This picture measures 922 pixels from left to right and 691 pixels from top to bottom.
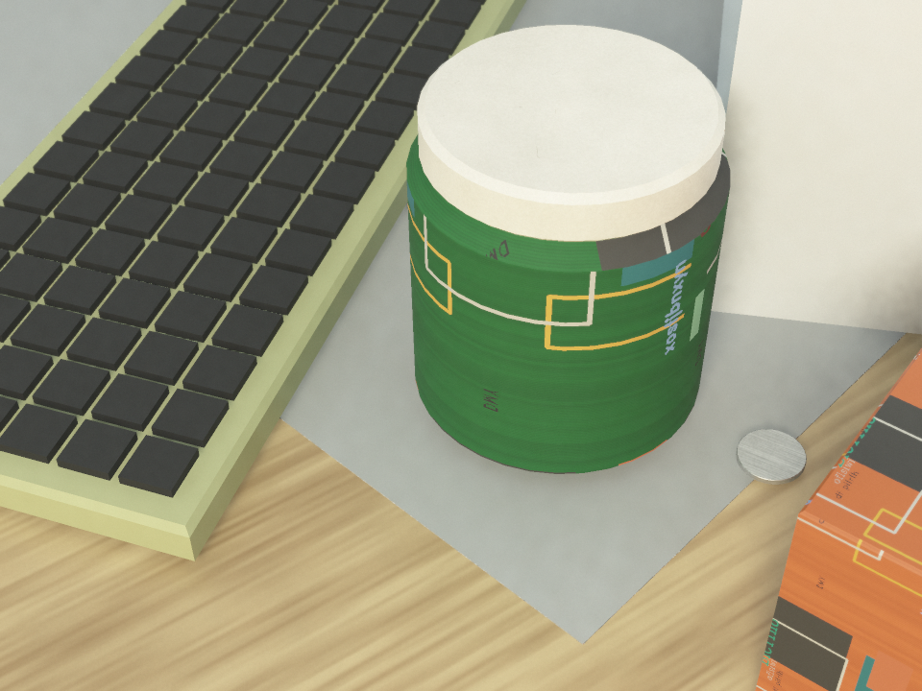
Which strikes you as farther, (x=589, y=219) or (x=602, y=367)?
(x=602, y=367)

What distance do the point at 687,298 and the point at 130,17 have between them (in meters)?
0.315

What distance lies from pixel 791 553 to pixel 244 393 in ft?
0.558

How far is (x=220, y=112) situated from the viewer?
509 millimetres

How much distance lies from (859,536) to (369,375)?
0.589ft

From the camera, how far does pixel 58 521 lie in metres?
0.394

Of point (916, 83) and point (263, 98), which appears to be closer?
point (916, 83)

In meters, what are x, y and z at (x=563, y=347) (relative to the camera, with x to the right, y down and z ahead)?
(0.026, 0.001, 0.366)

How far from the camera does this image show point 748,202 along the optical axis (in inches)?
16.75

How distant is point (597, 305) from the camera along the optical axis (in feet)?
1.170

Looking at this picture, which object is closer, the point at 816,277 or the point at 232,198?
the point at 816,277

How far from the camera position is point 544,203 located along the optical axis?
0.339 m

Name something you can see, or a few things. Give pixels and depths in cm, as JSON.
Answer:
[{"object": "coin", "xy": [770, 457], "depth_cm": 41.0}]

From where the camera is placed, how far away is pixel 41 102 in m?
0.544

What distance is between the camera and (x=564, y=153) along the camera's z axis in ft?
1.148

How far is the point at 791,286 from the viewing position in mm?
444

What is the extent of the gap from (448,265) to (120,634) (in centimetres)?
12.8

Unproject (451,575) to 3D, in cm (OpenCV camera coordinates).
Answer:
(-0.2, 6.2, 38.4)
